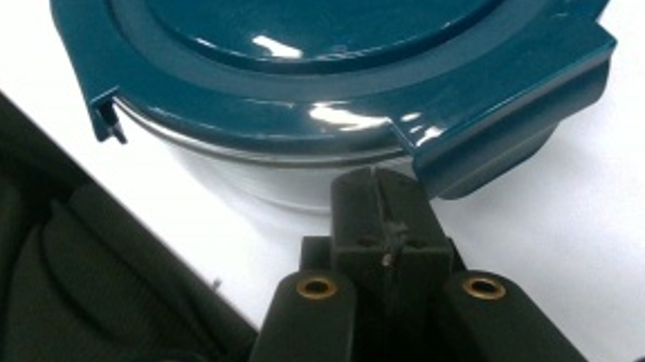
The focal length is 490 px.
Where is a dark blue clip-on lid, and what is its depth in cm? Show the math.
Location: (338, 41)
Edge pixels: (73, 58), (607, 58)
Apparent size = 607 - 73 = 534 px
Real size ≈ 10.7 cm
Depth = focal length * real size / apparent size = 490 * 10.7 / 534 = 9.8 cm
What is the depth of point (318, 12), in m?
0.097
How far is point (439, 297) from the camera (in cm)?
7.2
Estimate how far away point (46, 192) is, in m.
0.278
